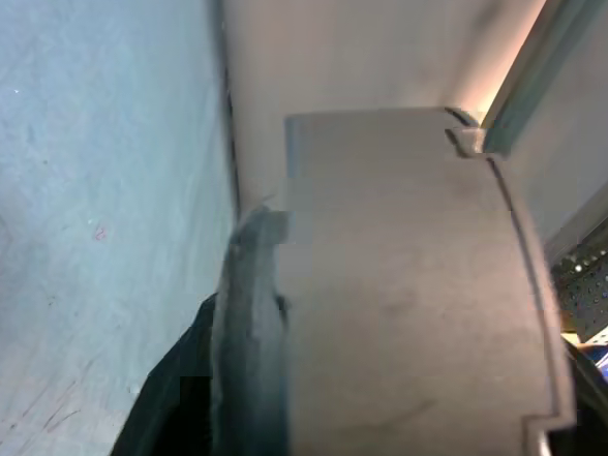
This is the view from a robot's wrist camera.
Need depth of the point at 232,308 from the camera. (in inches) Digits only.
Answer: 2.5
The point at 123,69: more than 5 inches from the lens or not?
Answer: Yes
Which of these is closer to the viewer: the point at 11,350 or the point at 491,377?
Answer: point at 491,377
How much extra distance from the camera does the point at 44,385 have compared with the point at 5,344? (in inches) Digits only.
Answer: 1.0
